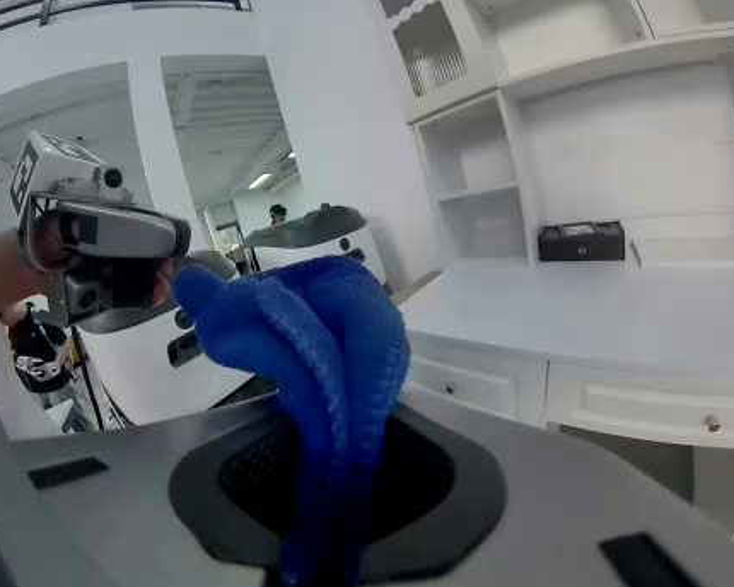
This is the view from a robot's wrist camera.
Query: What's the as-the-crow-flies distance from point (238, 347) to point (378, 193), in cm?
Result: About 130.1 cm.
Query: Pick the nearer of point (390, 169) and point (413, 422).
Result: Point (413, 422).
Query: Point (413, 422) to point (528, 285), how far, in cm?
Result: About 67.1 cm.
Query: which is nearer, point (185, 118) or point (576, 207)
Result: Point (576, 207).
Query: Distance, point (576, 207) to point (185, 118), in cm?
Result: About 303.4 cm.
Query: Is point (378, 193) nearer the camera than point (528, 285), or is it the reverse?
Result: Point (528, 285).
Query: More than 15 cm between the camera and point (238, 347)? Return a boolean.
Result: False
